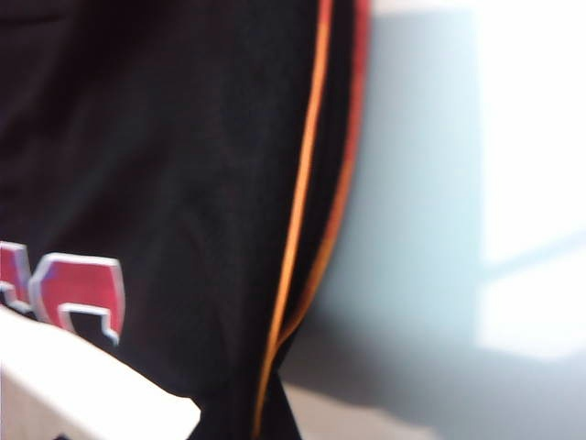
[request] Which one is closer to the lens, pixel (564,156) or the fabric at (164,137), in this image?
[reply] pixel (564,156)
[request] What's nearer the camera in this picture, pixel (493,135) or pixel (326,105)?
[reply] pixel (493,135)
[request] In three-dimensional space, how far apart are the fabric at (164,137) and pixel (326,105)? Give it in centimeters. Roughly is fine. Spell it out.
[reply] seven centimetres
